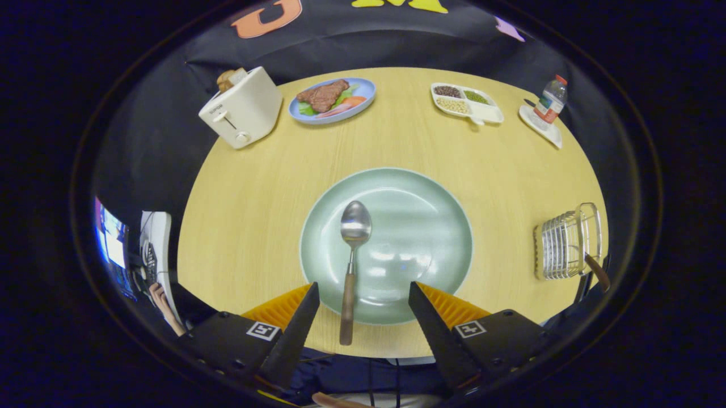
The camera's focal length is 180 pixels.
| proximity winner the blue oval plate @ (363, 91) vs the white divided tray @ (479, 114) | white divided tray |
